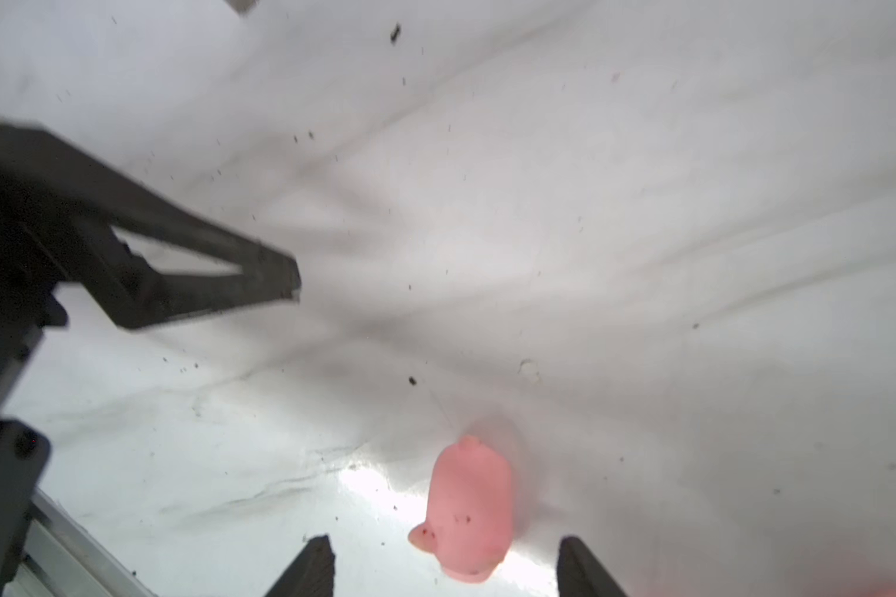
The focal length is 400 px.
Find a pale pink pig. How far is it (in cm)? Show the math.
Position in the image: (465, 532)
Edge pixels: (428, 494), (513, 525)
Apparent span = √((513 - 428)² + (525 - 494)²) = 90 px
Real span ≈ 3.1 cm
Depth = focal length · real span / apparent span = 400 · 3.1 / 90 = 13.8 cm
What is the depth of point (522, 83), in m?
0.168
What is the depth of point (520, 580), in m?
0.150
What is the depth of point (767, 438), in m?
0.125
